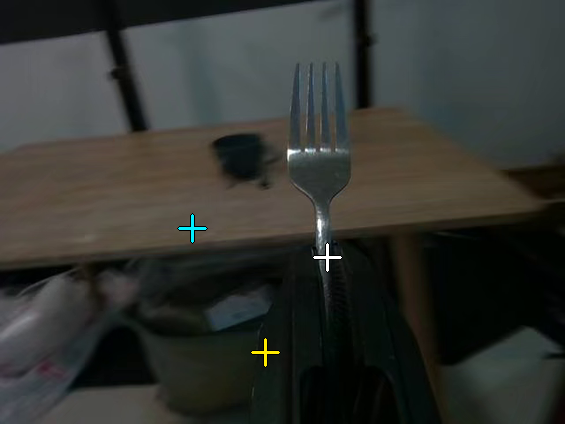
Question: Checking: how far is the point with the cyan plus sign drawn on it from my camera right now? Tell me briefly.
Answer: The point with the cyan plus sign drawn on it sits about 45.4 cm away.

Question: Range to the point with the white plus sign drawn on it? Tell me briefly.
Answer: Somewhere near 9.6 cm.

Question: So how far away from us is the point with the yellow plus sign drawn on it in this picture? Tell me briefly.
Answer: About 7.0 cm.

